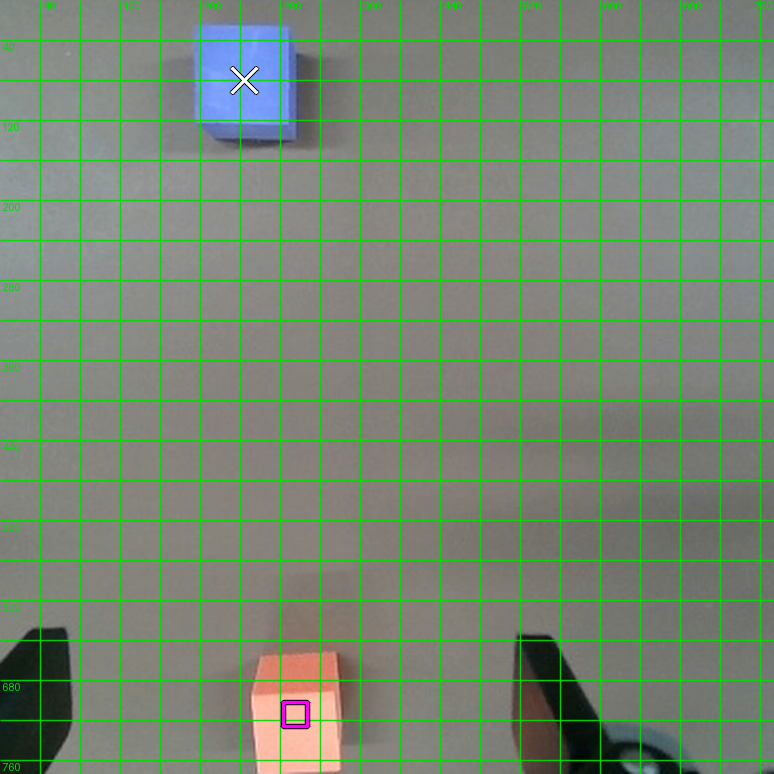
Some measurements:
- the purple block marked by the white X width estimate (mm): 65
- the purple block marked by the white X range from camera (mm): 472
